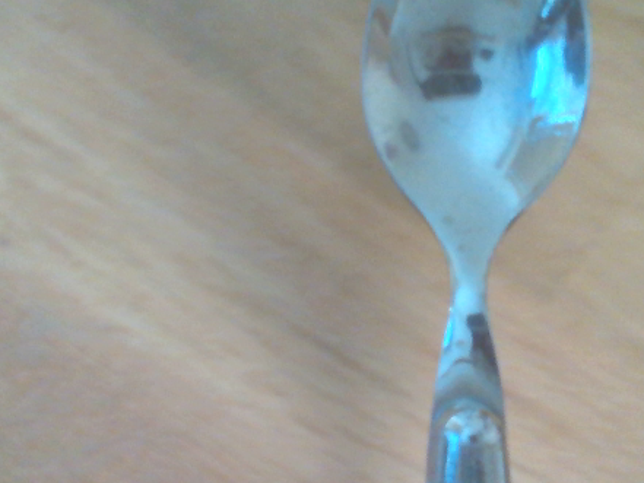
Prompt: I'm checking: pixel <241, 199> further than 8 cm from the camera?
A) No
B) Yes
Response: B) Yes

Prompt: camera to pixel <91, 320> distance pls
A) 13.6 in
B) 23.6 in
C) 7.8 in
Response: C) 7.8 in

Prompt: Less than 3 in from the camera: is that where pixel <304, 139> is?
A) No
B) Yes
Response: A) No

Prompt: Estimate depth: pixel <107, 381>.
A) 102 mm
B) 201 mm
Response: B) 201 mm

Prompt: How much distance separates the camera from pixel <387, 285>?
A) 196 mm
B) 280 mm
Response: A) 196 mm

